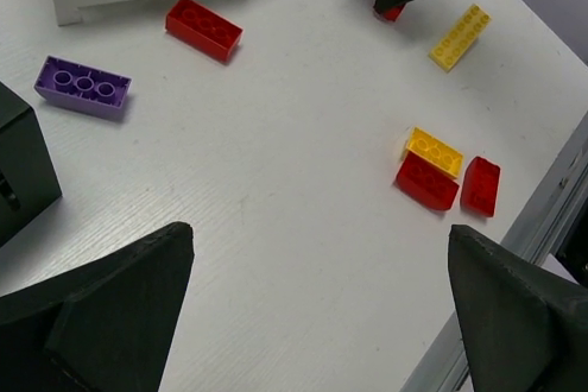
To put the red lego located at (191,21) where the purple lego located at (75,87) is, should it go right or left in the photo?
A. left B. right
A. left

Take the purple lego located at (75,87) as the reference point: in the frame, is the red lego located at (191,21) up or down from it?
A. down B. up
B. up

